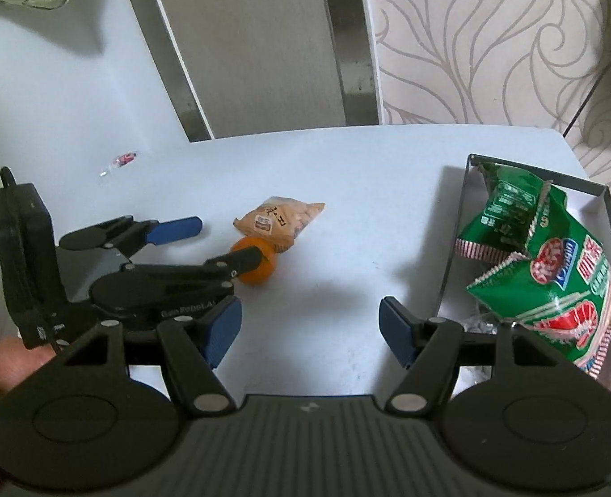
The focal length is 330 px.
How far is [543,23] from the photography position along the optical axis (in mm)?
329

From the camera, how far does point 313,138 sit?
1.494 ft

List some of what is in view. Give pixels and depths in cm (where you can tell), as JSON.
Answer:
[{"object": "green shrimp-stick bag", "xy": [566, 294], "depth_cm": 14.3}, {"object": "black tray", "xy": [455, 231]}]

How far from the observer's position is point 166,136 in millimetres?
682

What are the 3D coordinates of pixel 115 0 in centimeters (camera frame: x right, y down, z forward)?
(-37.5, -47.0, 43.7)

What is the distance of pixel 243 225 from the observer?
318 mm

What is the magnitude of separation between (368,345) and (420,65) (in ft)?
1.45

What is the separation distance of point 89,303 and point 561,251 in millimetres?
270

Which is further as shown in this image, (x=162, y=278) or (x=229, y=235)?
(x=229, y=235)

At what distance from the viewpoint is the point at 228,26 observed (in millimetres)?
426

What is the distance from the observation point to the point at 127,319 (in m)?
0.16

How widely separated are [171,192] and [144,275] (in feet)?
0.97

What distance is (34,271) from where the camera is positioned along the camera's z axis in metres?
0.13

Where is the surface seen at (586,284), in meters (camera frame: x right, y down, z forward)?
(0.163, 0.025, 0.144)

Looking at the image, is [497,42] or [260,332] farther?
[497,42]

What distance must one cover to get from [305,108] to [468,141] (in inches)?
10.68

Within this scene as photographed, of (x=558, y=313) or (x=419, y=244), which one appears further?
(x=419, y=244)

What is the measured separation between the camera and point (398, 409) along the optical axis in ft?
0.19
